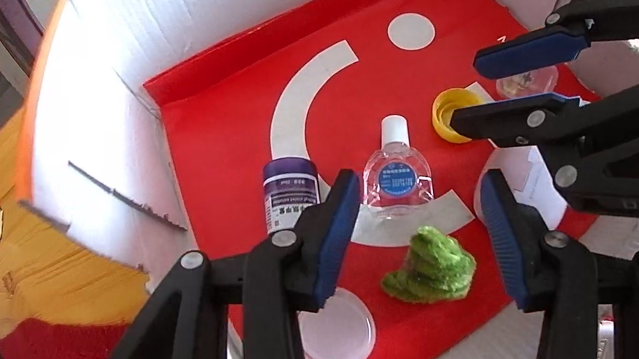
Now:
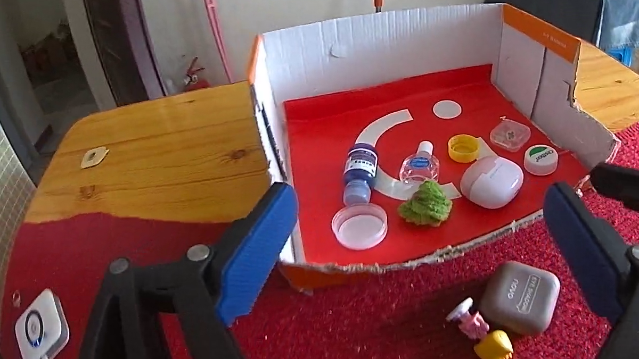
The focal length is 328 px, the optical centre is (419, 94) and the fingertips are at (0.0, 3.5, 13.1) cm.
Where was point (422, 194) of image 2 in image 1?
[425, 269]
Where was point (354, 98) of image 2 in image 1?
[256, 41]
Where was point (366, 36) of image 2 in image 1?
out of view
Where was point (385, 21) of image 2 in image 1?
out of view
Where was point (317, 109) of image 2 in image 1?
[199, 76]
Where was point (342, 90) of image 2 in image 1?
[234, 34]
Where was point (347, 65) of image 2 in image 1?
out of view
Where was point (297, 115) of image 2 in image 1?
[172, 95]
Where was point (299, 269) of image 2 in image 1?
out of view
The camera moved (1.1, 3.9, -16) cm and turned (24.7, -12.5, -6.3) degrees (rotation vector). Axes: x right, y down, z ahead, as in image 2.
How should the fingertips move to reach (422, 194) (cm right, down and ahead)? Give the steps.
Match in image 1: (425, 269)
Lens distortion: noticeable, but triangulation still works here
Corrected for the turn = (425, 269) rotated by (-24.7, 12.5, 6.3) degrees = (479, 541)
Parallax in y = 541 - 194 = 347 px
Pixels from centre = 541 - 94 = 447 px
Depth = (focal length * move down - pixels from centre * move ahead) / parallax = (328 * 3.9 - 447 * (-16)) / 347 = (1279.2 - (-7152)) / 347 = 8431.2 / 347 = 24.3 cm
Right of the camera ~ 0.2 cm
Down from the camera ~ 7.7 cm
From the fingertips = (right, down, depth) - fingertips = (0.2, 7.7, 24.3) - (0.0, 3.5, 13.1) = (0.2, 4.2, 11.2) cm
Between the fingers? no
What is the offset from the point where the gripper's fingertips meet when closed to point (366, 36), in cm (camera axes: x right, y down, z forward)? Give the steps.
Match in image 1: out of view, so can't triangulate
Depth by eye ~ 34.3 cm
Right of the camera ~ -5.7 cm
Down from the camera ~ -6.2 cm
From the fingertips = (right, down, depth) - fingertips = (-5.7, -6.2, 34.3) - (0.0, 3.5, 13.1) = (-5.7, -9.7, 21.2) cm
Between the fingers? no
